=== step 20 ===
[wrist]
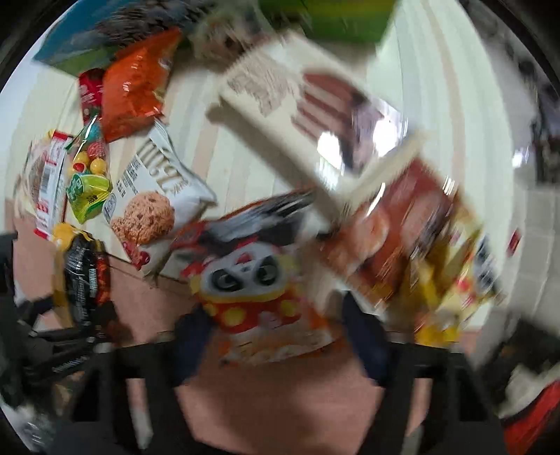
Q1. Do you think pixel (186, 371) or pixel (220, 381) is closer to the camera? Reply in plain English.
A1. Comparing pixel (186, 371) with pixel (220, 381), the nearer to the camera is pixel (186, 371).

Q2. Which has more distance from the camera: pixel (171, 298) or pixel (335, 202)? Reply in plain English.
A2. Seen from the camera, of pixel (335, 202) and pixel (171, 298) the further one is pixel (171, 298).

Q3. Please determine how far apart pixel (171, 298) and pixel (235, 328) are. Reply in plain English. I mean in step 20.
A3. A straight line from pixel (171, 298) to pixel (235, 328) would be 53 mm long.

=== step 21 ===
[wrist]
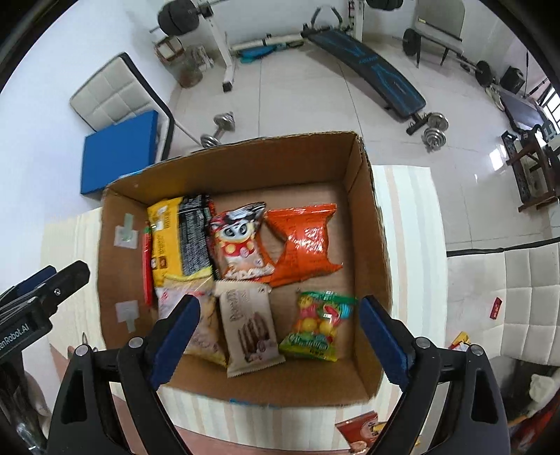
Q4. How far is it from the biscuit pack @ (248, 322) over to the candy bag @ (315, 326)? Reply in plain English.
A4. The vector from the biscuit pack @ (248, 322) to the candy bag @ (315, 326) has a length of 76 mm.

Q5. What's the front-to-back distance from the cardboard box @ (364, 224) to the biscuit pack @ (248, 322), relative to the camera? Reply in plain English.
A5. The front-to-back separation from the cardboard box @ (364, 224) back to the biscuit pack @ (248, 322) is 33 mm.

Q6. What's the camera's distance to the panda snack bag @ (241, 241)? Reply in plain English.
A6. The panda snack bag @ (241, 241) lies at roughly 244 mm from the camera.

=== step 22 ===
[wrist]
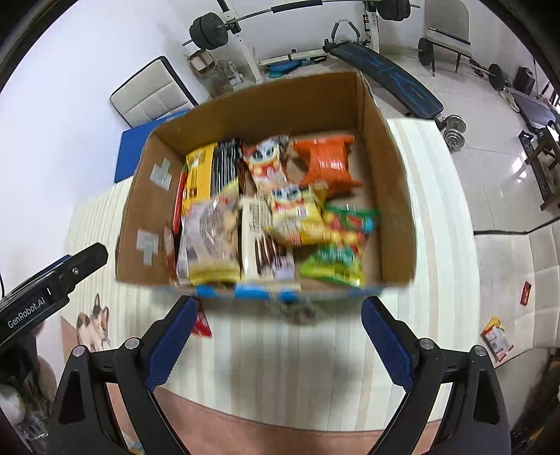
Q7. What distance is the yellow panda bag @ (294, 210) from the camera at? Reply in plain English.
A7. In camera coordinates, the yellow panda bag @ (294, 210) has a depth of 219 mm.

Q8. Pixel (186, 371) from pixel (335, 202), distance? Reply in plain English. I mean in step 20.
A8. Taking depth into account, pixel (186, 371) and pixel (335, 202) are 105 mm apart.

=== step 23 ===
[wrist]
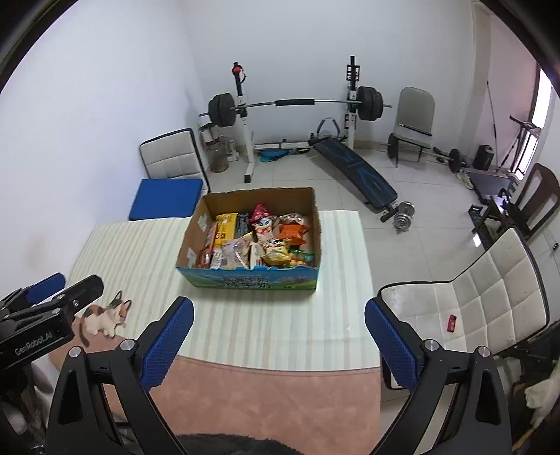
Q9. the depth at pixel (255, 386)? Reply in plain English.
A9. By my estimate, pixel (255, 386) is 381 mm from the camera.

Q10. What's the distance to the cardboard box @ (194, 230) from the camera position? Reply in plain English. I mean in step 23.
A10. The camera sees the cardboard box @ (194, 230) at a depth of 560 mm.

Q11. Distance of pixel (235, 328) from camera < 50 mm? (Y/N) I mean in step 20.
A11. N

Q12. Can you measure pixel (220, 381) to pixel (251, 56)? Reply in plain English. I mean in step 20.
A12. The straight-line distance between pixel (220, 381) and pixel (251, 56) is 233 mm.

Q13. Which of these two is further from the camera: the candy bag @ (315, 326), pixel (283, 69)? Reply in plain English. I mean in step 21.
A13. For the candy bag @ (315, 326) versus pixel (283, 69), the deeper object is pixel (283, 69).

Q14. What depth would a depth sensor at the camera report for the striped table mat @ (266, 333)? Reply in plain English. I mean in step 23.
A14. In camera coordinates, the striped table mat @ (266, 333) has a depth of 458 mm.

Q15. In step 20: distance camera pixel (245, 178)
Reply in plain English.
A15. From where the picture was taken, pixel (245, 178) is about 115 mm away.

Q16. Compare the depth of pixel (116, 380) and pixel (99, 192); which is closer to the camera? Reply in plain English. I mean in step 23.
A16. Of pixel (116, 380) and pixel (99, 192), the one in front from the camera's view is pixel (116, 380).

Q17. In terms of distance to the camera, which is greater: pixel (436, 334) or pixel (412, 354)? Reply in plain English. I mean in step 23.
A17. Between pixel (436, 334) and pixel (412, 354), the one lying at greater depth is pixel (436, 334).

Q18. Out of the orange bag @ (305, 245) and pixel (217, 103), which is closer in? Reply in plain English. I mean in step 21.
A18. Comparing the orange bag @ (305, 245) and pixel (217, 103), the smaller distance from the camera belongs to the orange bag @ (305, 245).

